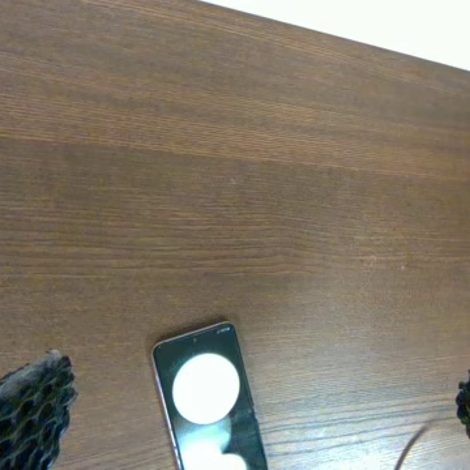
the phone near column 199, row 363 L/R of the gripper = left
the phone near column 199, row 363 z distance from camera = 349 millimetres
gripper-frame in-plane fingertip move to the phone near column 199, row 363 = left: 63 millimetres, down: 175 millimetres
